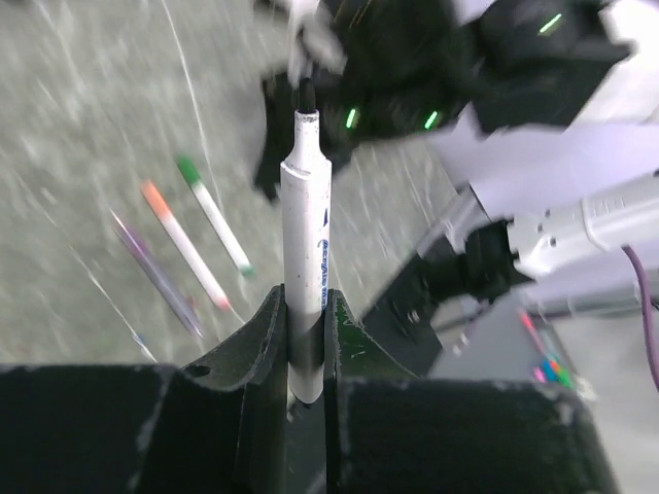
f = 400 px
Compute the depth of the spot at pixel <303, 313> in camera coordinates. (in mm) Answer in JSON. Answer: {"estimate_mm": 118}
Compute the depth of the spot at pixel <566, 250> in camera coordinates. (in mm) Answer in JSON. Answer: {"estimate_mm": 420}
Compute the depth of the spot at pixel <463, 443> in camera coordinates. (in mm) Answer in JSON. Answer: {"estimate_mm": 31}
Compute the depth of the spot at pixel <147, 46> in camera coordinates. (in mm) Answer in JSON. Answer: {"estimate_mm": 383}
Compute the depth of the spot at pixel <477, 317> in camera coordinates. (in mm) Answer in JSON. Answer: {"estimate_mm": 651}
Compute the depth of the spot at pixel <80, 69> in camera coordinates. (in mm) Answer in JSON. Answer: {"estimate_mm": 333}
